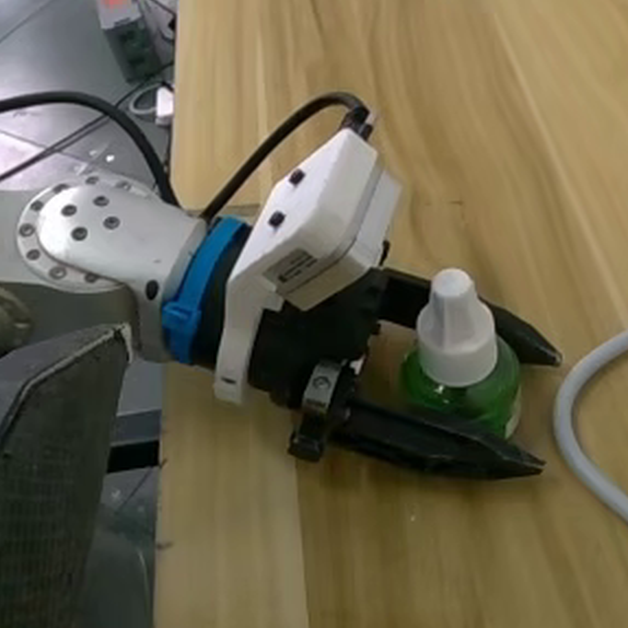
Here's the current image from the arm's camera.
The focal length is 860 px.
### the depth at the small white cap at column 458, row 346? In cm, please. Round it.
I'd say 31 cm.

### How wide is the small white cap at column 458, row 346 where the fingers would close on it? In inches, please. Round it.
Close to 1 in.

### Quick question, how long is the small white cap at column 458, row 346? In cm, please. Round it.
I'd say 4 cm.

